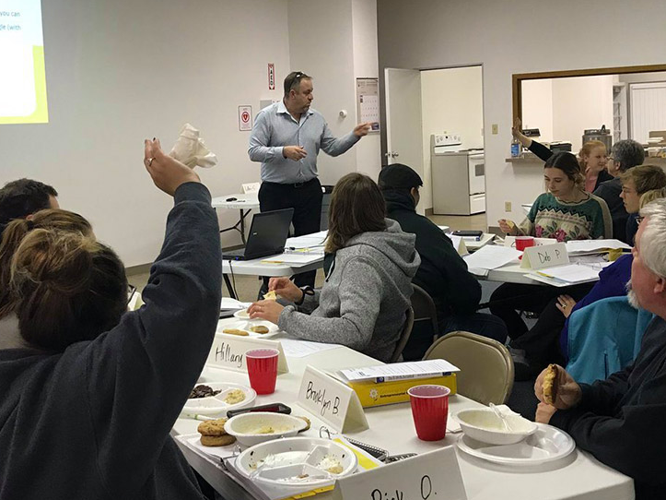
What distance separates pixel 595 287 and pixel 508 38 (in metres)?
6.66

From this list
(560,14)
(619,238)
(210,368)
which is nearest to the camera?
(210,368)

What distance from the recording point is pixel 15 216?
123 inches

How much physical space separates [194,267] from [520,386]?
340 centimetres

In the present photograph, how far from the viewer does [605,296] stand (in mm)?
3305

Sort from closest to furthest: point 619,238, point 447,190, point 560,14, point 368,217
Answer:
point 368,217 < point 619,238 < point 560,14 < point 447,190

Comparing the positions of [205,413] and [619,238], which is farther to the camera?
[619,238]

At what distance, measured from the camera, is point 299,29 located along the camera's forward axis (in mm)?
9631

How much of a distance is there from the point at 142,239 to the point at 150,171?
6938 mm

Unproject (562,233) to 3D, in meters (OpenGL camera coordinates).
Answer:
(1.35, 0.10, -4.91)

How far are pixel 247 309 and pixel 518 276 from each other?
1.47 metres

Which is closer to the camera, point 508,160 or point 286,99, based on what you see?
point 286,99

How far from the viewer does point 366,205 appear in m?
3.08

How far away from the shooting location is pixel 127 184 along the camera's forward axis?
26.6ft

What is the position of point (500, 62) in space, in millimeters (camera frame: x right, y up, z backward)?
(1928, 2156, -9573)

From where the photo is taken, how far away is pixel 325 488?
5.31ft

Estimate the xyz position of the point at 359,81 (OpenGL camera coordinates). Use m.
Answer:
(0.30, 1.89, -9.38)

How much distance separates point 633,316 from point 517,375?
5.35ft

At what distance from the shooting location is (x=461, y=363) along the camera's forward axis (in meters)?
2.49

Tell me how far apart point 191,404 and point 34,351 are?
0.78 m

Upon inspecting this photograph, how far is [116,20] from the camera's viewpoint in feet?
26.0

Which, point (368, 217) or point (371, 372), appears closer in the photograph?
point (371, 372)

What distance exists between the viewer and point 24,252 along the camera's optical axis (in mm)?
1439
